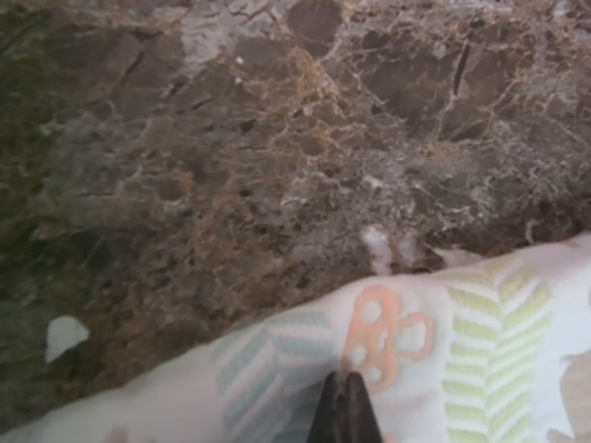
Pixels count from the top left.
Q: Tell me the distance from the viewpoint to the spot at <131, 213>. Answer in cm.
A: 9.7 centimetres.
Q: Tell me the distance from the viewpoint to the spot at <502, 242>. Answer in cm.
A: 10.8 centimetres.
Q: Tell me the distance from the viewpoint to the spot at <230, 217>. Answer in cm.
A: 9.9 centimetres.
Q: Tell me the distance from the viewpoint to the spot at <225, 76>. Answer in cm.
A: 9.8 centimetres.
